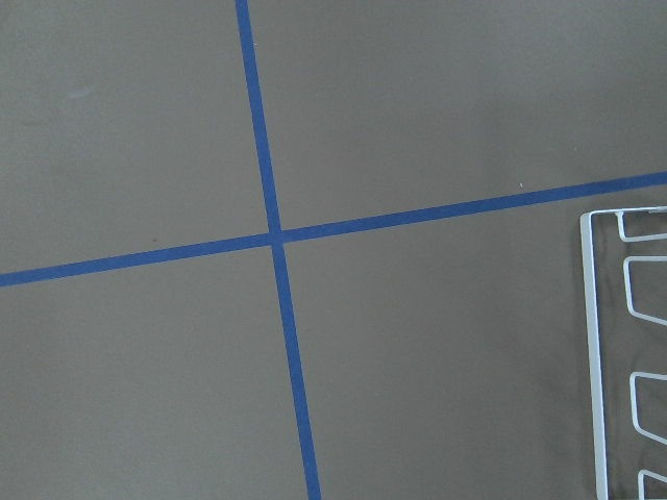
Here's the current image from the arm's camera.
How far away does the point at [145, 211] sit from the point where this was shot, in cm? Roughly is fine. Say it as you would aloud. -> forty centimetres
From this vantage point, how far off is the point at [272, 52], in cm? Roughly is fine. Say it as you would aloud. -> forty centimetres
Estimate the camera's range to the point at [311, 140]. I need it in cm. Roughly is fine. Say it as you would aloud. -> forty centimetres
